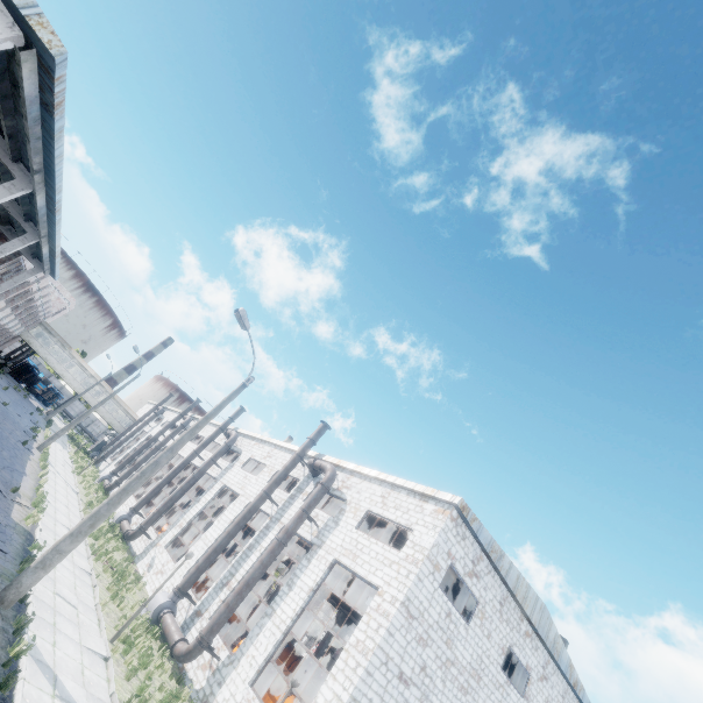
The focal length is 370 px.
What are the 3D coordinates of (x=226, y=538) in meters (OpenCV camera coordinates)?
(-6.63, 9.84, 19.72)

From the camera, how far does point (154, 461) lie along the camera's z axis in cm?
1199

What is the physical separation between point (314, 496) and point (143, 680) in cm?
880

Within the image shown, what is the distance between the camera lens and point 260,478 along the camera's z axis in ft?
82.0

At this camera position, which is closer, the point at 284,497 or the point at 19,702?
the point at 19,702

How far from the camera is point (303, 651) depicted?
195 ft

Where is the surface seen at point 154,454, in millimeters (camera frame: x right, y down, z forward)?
(-20439, 10628, 38331)

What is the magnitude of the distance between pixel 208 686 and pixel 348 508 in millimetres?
8471

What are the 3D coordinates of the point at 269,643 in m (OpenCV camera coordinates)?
(-3.24, 11.41, 14.74)

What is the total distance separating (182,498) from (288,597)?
693 inches

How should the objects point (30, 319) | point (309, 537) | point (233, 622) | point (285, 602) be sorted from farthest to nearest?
point (30, 319) > point (233, 622) > point (309, 537) > point (285, 602)

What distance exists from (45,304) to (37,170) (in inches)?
1505

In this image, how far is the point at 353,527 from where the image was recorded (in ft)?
56.7

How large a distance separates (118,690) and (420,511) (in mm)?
11415

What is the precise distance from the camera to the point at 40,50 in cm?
669

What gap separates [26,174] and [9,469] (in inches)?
617

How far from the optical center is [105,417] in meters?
56.0

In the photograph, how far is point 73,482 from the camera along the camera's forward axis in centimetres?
2956

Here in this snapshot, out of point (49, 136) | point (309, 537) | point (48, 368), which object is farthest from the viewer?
point (48, 368)

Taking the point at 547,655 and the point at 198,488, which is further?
the point at 198,488

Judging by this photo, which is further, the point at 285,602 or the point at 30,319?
the point at 30,319

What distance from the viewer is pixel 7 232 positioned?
21108mm

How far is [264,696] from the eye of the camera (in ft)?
52.2
